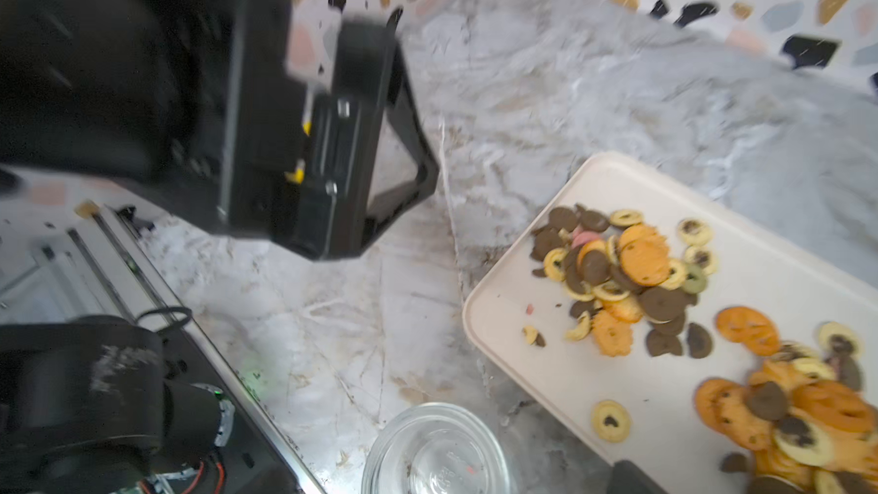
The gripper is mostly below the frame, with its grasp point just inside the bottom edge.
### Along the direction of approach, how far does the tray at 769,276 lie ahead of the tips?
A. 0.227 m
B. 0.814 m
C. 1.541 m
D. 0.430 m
A. 0.227 m

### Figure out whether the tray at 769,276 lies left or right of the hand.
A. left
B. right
B. right

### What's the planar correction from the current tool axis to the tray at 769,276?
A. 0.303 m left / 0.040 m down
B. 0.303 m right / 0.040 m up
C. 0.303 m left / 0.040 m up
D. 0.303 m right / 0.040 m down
D. 0.303 m right / 0.040 m down

